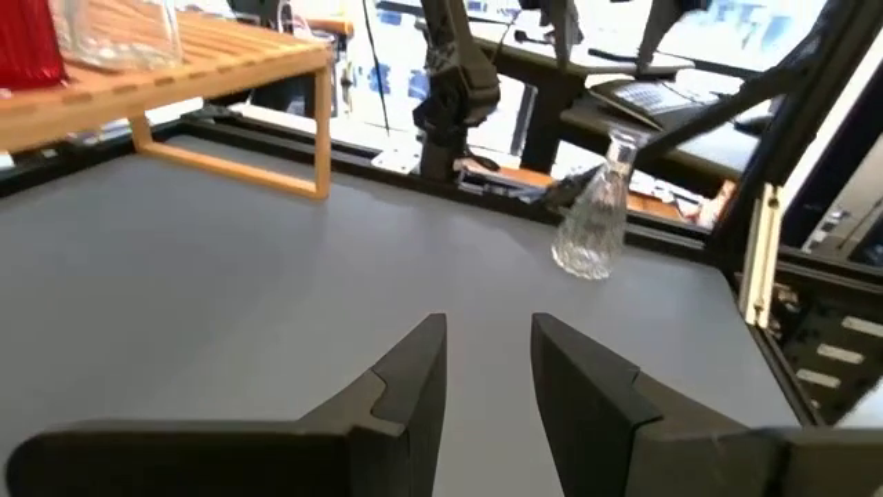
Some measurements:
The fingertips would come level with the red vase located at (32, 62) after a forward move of 12.0 centimeters.
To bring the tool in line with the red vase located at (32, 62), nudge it left.
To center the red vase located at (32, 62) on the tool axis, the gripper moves 19.7 centimeters to the left and 6.8 centimeters up.
